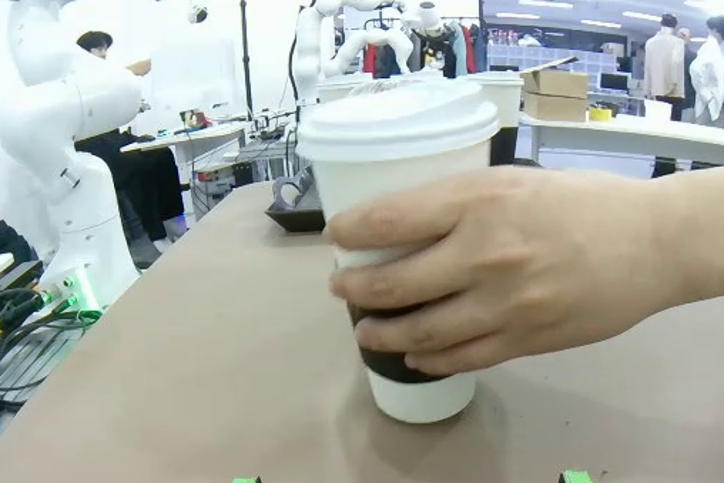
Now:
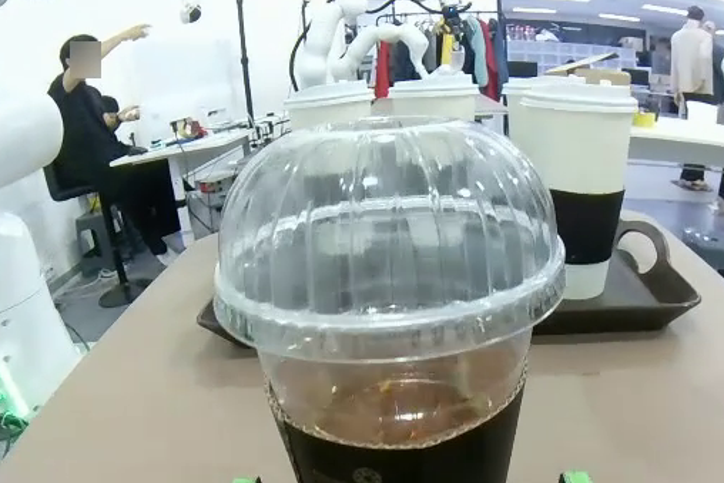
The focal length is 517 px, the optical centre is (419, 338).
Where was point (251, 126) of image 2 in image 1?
[250, 119]
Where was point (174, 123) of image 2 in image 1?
[183, 113]
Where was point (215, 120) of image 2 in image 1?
[219, 112]
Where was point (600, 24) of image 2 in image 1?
[582, 30]
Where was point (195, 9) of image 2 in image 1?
[202, 10]
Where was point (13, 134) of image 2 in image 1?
[107, 96]
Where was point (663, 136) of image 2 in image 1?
[617, 128]
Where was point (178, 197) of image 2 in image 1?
[183, 181]
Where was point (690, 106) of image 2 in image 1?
[648, 104]
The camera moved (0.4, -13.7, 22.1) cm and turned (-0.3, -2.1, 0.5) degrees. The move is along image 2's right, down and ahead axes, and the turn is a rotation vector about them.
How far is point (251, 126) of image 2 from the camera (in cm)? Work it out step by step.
Match in image 1: (250, 119)
Lens distortion: too large to triangulate
Depth ≈ 220.1 cm
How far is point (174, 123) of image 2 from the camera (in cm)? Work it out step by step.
Match in image 1: (183, 113)
Lens distortion: too large to triangulate
Depth ≈ 183.0 cm
